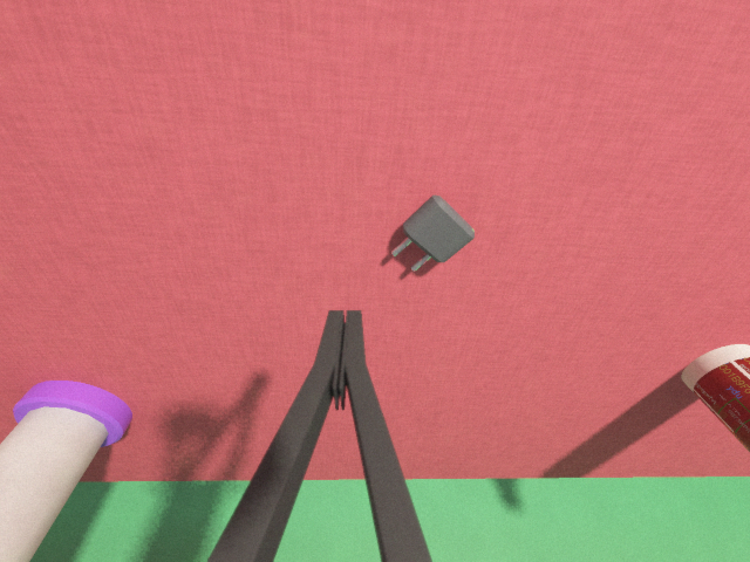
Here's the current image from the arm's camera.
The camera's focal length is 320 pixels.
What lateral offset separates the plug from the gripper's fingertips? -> 1.9 inches right
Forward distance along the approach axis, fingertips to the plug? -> approx. 3.6 inches
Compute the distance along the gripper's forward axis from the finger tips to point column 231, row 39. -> approx. 4.2 inches
